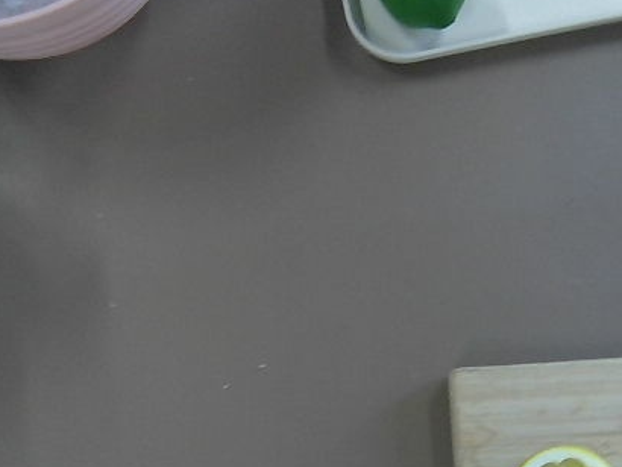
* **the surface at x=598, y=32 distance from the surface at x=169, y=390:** 327 millimeters
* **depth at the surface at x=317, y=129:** 417 millimeters
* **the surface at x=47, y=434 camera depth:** 378 millimeters
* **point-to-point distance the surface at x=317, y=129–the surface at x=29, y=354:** 205 millimeters
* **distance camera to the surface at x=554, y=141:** 411 millimeters
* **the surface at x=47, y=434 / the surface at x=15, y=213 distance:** 127 millimeters
